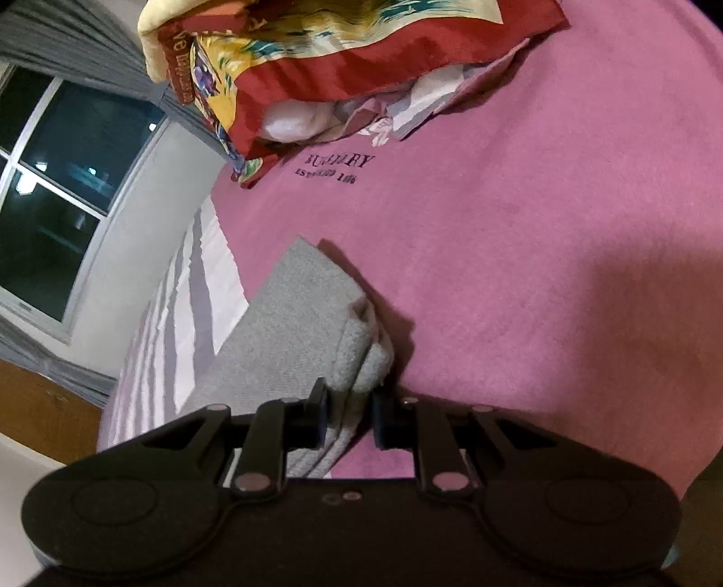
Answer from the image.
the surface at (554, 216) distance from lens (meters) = 0.12
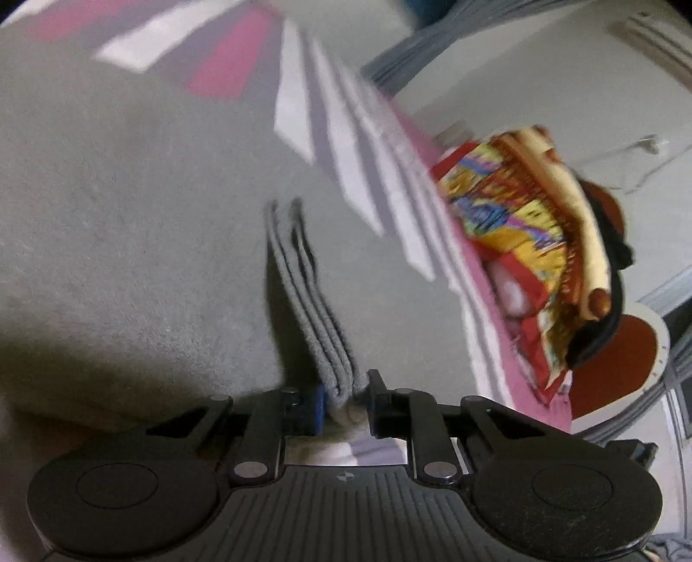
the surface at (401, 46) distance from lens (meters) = 1.45
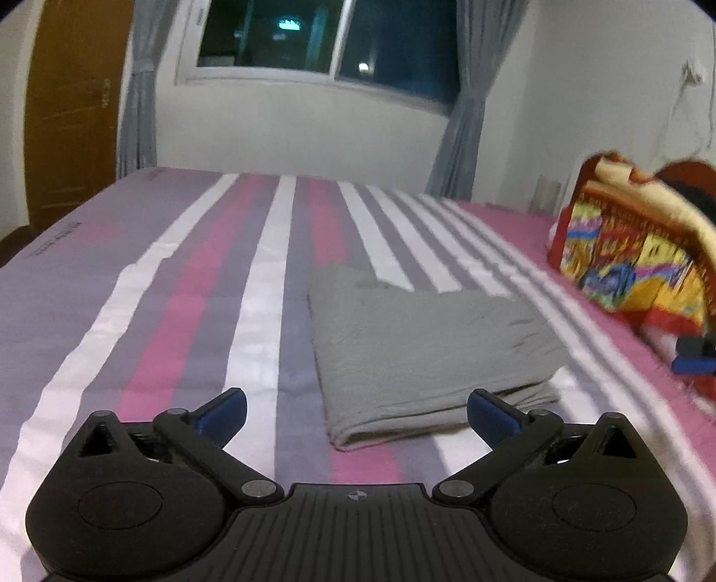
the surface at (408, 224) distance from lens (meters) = 0.84
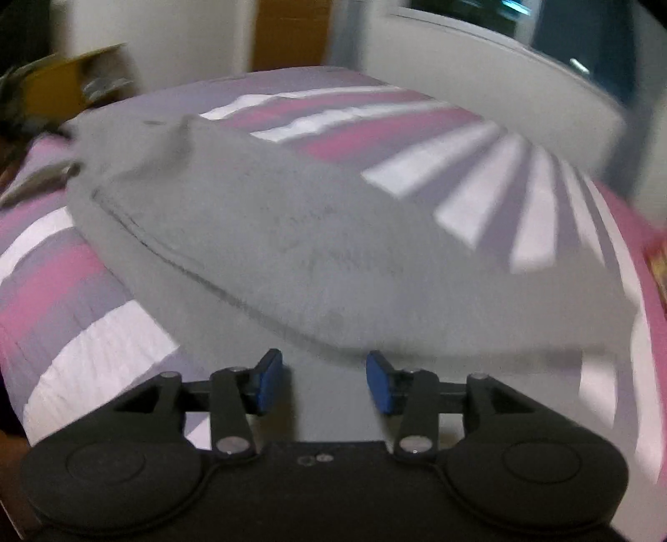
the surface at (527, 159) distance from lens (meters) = 0.73
